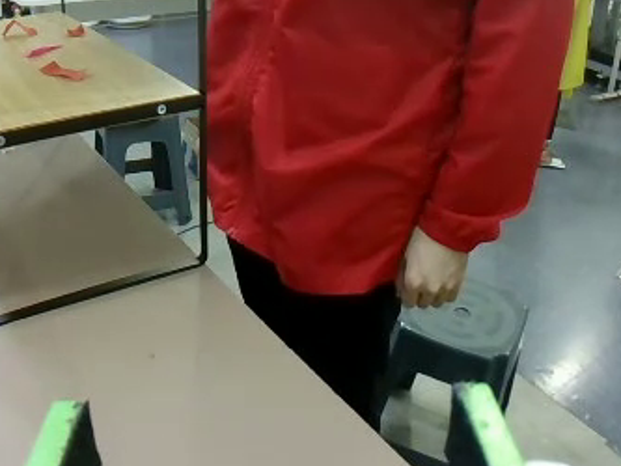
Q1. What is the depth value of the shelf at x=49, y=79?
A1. About 54.7 centimeters

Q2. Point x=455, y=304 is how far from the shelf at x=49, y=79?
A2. About 100.0 centimeters

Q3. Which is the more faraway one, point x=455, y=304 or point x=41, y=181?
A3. Point x=455, y=304

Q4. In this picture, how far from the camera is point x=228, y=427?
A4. About 43.8 centimeters

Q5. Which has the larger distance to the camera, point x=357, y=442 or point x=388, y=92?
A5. Point x=388, y=92

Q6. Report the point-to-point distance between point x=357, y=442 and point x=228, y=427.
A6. About 8.7 centimeters

